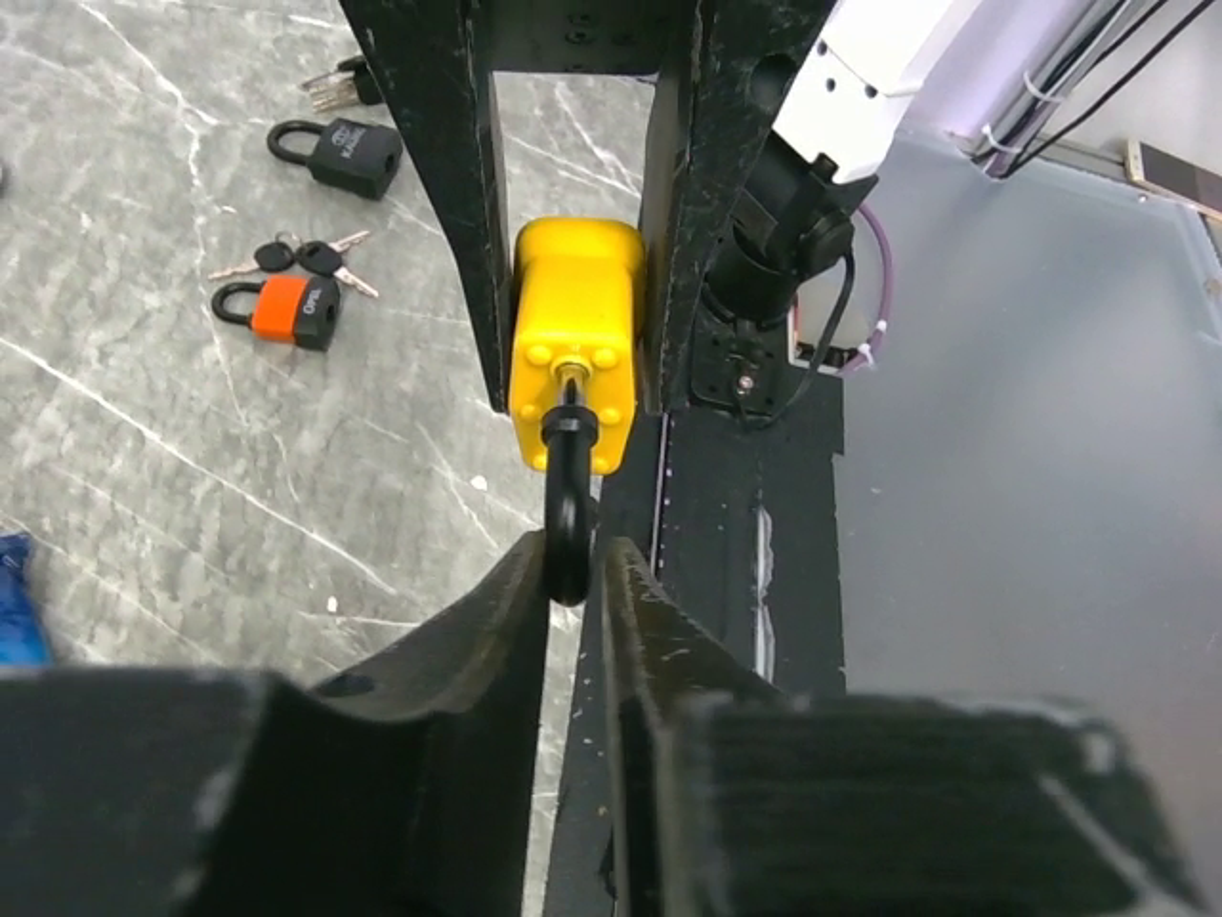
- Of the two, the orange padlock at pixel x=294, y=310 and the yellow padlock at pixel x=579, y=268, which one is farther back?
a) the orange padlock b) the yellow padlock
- a
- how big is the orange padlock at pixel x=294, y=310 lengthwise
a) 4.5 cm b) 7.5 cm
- b
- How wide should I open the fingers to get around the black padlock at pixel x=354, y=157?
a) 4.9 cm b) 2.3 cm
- a
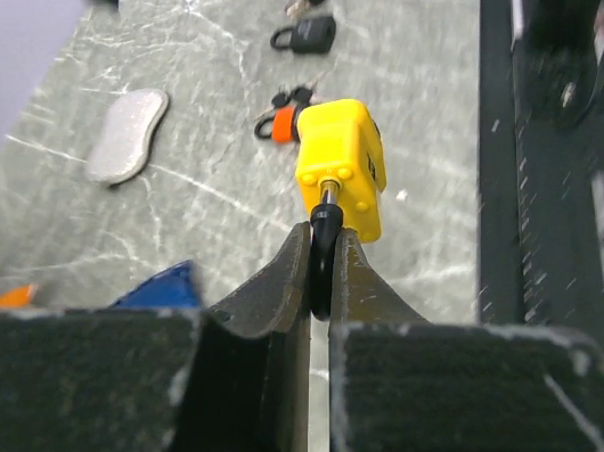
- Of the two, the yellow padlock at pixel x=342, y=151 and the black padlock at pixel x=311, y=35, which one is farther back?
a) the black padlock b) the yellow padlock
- a
